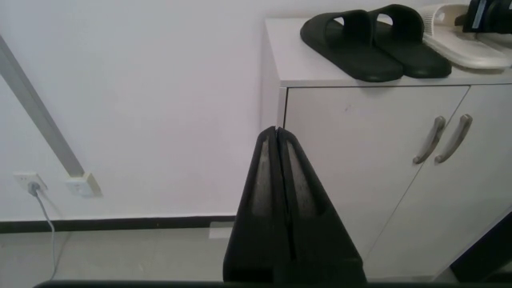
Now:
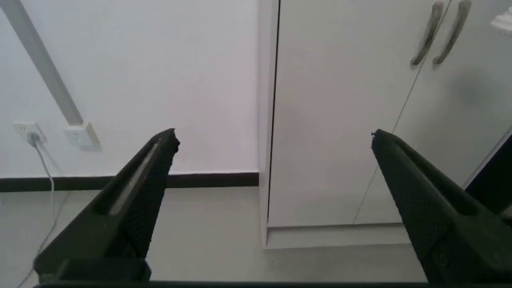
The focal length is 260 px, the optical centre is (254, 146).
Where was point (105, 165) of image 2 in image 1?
[105, 209]
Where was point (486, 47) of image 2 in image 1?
[486, 147]
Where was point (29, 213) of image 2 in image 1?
[29, 256]
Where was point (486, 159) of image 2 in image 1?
[482, 229]
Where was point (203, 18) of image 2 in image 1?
[205, 84]
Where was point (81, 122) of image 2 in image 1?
[82, 174]
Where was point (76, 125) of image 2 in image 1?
[77, 176]
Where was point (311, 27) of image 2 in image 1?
[316, 139]
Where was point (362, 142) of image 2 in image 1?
[362, 219]
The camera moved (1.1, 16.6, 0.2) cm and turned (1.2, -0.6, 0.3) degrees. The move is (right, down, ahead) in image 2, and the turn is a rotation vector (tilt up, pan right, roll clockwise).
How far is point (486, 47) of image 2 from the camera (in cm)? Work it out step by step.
Match in image 1: (486, 147)
Lens distortion: too large to triangulate
Estimated depth ≈ 40.4 cm
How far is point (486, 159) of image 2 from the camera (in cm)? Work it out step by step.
Match in image 1: (482, 229)
Lens distortion: too large to triangulate
Estimated depth ≈ 55.5 cm
